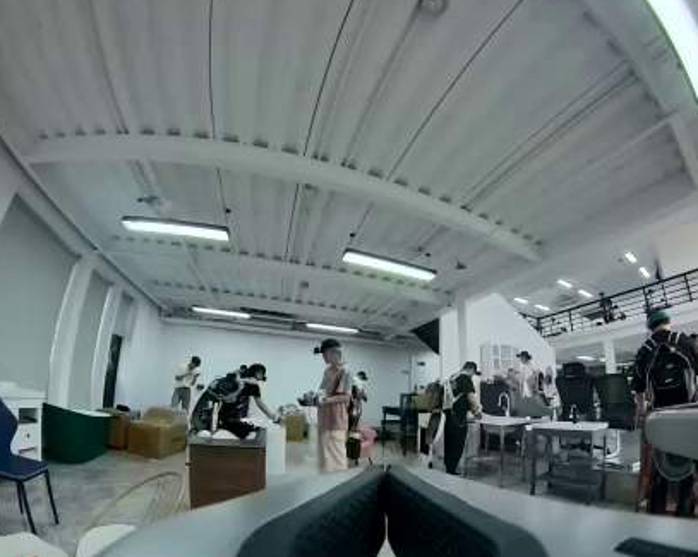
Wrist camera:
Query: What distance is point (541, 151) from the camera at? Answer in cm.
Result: 164.3
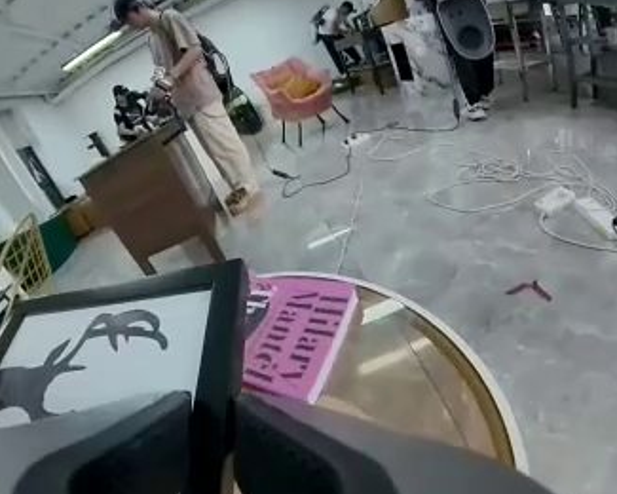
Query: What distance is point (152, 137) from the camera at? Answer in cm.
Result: 109.6
